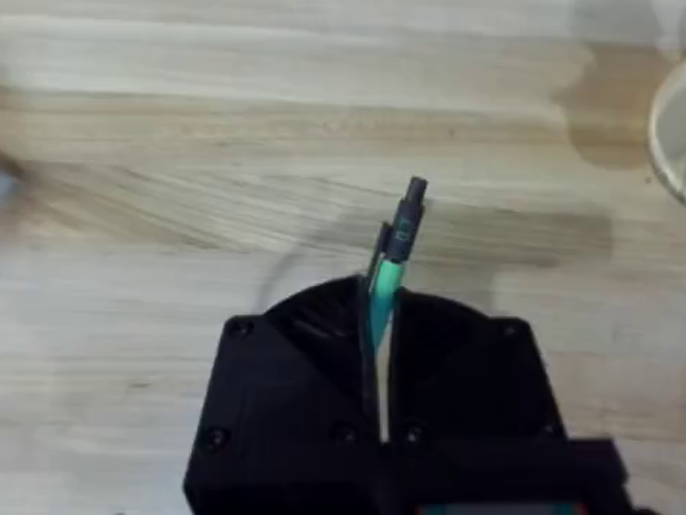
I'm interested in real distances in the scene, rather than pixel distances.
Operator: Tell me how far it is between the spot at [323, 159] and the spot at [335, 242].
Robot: 5.0 centimetres
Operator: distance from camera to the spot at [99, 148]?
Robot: 32.3 centimetres
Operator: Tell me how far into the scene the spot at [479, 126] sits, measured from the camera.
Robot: 30.7 centimetres
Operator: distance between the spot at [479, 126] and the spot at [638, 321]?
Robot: 14.6 centimetres
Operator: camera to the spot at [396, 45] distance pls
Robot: 31.3 centimetres
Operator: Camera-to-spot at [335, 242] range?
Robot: 31.0 centimetres
